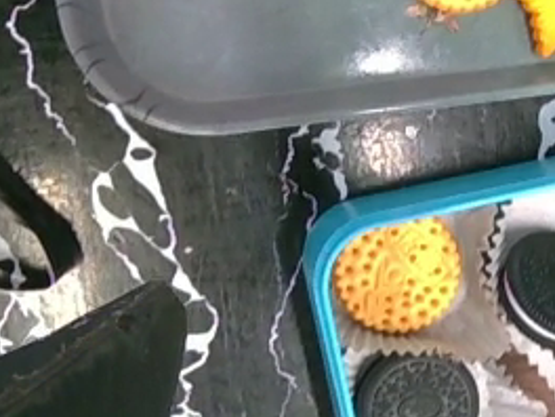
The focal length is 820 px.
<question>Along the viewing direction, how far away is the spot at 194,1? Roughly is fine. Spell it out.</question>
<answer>twenty-nine centimetres</answer>
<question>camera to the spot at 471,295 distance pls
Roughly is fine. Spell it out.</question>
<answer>thirty centimetres</answer>
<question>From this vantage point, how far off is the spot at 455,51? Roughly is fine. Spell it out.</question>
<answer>thirty centimetres</answer>
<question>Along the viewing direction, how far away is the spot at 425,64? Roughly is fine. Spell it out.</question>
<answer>thirty centimetres</answer>
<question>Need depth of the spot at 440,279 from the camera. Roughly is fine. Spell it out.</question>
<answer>thirty centimetres</answer>
